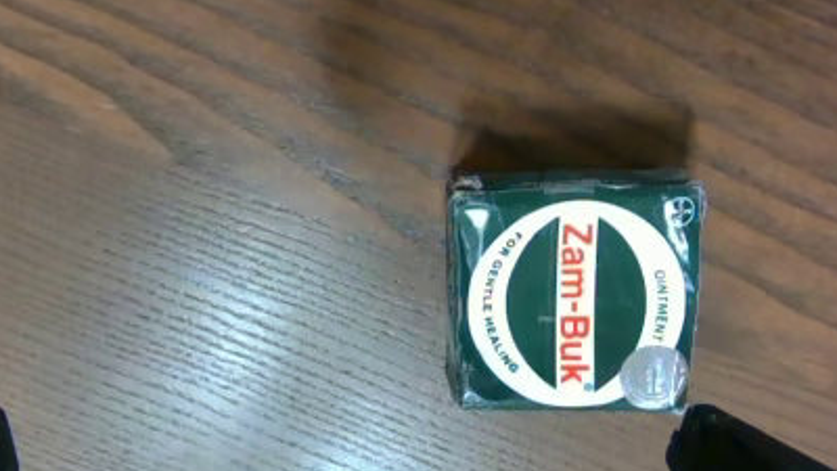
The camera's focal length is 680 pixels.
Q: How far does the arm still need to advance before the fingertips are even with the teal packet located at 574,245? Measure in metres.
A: Roughly 0.080 m ahead of the tips.
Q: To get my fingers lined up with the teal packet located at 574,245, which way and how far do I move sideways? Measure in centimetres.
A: Just about 6.1 cm to the right.
